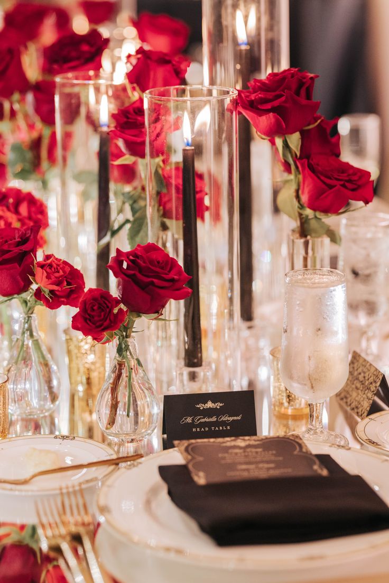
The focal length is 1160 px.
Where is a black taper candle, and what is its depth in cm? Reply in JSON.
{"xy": [243, 193], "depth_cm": 138.2}
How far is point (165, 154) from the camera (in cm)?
120.9
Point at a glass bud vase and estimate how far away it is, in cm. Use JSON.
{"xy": [32, 372], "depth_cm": 121.1}
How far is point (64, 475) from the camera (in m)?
1.030
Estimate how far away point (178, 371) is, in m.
1.227
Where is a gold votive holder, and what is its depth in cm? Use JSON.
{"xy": [84, 382], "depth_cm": 128.1}
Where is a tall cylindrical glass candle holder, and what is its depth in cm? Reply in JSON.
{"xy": [196, 233], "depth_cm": 120.6}
